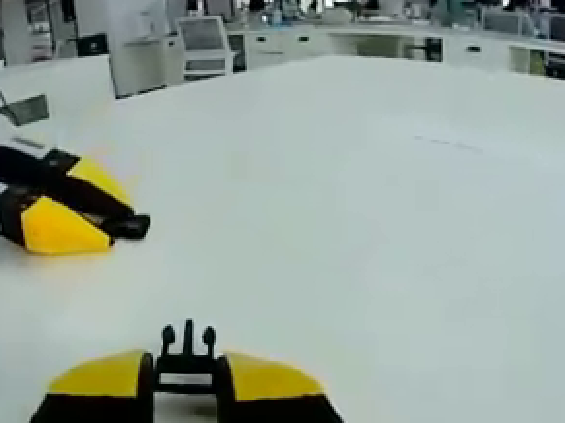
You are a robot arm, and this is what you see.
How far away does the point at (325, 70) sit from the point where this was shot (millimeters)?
778
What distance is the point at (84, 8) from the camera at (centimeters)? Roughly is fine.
428
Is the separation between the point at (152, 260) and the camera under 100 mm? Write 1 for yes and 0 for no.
0
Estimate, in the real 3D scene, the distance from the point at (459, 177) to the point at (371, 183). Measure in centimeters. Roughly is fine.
7
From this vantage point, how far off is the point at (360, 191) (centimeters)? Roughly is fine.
27
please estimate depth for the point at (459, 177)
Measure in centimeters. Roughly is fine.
28
